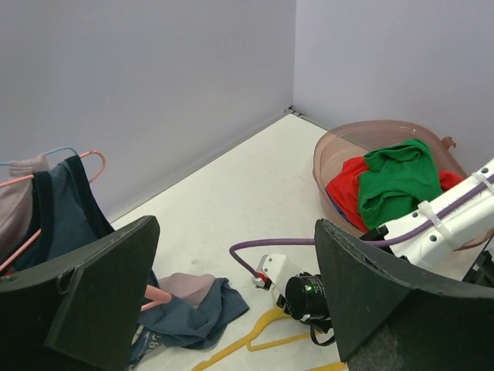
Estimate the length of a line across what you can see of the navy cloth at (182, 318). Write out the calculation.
True size ≈ 10.8 cm
Opposite edges: (173, 298), (195, 349)
Size in pixels = √((195 - 173)² + (349 - 298)²) = 56 px
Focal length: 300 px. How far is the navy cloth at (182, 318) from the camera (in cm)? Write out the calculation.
Depth = focal length · true size / size in pixels = 300 · 10.8 / 56 = 57.9 cm
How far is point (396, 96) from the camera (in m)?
0.830
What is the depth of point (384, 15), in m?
0.747
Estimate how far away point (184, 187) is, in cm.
89.3
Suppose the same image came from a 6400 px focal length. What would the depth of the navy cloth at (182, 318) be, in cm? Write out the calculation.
Depth = focal length · true size / size in pixels = 6400 · 10.8 / 56 = 1234.3 cm
